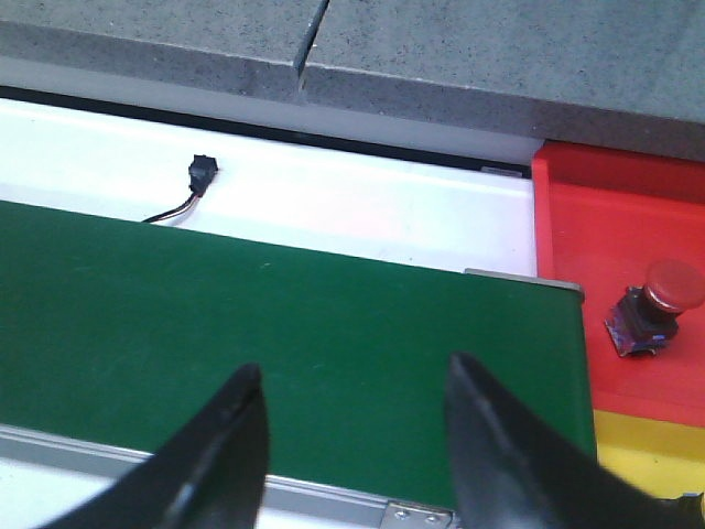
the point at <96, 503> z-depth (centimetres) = 6.5
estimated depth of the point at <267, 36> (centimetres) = 47.3
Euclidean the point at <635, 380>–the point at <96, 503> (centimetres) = 40.8
